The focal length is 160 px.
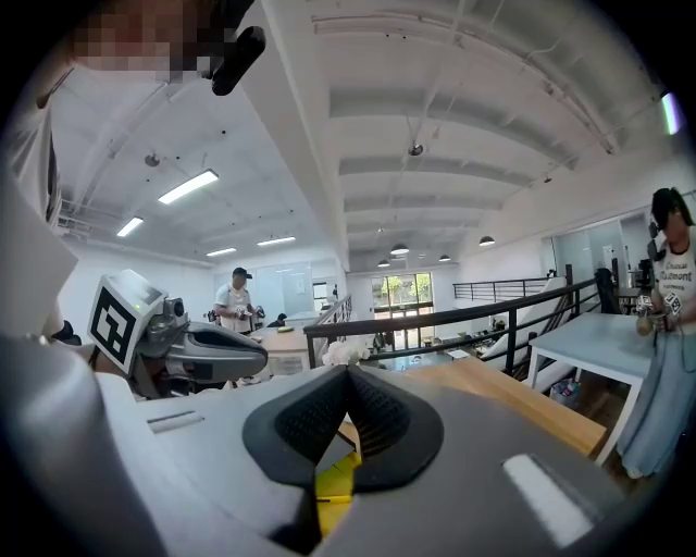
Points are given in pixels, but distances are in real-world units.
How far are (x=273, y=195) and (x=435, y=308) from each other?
706.6 centimetres

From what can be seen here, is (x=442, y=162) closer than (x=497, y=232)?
Yes

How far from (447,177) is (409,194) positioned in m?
1.132

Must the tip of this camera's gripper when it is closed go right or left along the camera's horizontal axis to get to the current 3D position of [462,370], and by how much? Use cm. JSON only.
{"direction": "right", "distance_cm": 61.0}

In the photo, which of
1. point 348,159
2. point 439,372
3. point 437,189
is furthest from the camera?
point 437,189

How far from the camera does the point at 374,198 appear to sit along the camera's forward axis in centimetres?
441.0

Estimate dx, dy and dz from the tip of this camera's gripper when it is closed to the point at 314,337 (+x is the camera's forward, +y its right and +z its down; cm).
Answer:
(91.2, -20.1, 30.6)

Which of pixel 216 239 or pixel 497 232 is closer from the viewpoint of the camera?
pixel 497 232

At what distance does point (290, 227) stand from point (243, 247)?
216.3 centimetres

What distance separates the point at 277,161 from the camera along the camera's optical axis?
2575 millimetres

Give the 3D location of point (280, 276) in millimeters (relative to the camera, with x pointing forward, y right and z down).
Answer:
(5746, -2443, -180)

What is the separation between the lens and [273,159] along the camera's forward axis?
8.197 feet

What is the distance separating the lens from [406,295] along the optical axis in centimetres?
662.0

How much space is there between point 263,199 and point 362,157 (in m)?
2.651

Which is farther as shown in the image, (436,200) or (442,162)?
(436,200)

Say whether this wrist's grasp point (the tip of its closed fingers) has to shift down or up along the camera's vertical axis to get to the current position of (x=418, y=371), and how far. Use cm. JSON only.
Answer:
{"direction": "down", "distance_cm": 43.5}

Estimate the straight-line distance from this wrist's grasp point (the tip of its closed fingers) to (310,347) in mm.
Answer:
1046

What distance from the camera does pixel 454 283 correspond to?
663.4cm

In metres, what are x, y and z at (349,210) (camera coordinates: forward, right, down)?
(4.461, 0.066, -2.025)

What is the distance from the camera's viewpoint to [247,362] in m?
0.148

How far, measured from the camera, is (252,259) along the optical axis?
226.06 inches

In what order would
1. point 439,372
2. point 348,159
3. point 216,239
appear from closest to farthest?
point 439,372 < point 348,159 < point 216,239

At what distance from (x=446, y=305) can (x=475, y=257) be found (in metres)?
2.374

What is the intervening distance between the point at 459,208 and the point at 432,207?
1.051m

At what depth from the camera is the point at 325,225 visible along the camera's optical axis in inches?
90.92

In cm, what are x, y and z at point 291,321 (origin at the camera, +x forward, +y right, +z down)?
(304.0, -106.3, 76.3)

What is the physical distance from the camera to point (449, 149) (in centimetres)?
245.5
